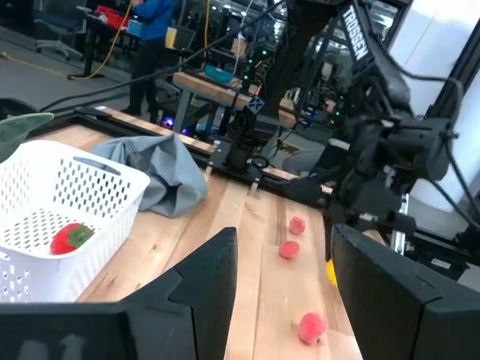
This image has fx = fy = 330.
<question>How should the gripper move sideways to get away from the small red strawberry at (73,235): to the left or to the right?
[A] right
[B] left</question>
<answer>[A] right</answer>
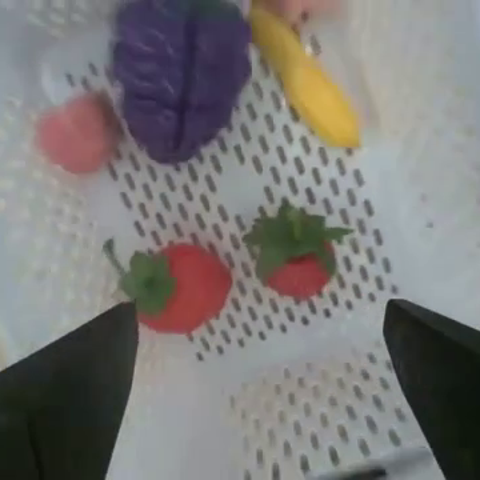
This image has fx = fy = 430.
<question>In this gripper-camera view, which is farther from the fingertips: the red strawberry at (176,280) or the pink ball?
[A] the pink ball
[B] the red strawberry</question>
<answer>[A] the pink ball</answer>
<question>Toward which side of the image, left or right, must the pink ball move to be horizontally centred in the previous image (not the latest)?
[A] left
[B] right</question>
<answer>[A] left</answer>
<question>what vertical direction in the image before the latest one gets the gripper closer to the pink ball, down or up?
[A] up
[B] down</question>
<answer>[B] down</answer>
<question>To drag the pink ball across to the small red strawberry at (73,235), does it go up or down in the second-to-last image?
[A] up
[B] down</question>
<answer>[A] up</answer>
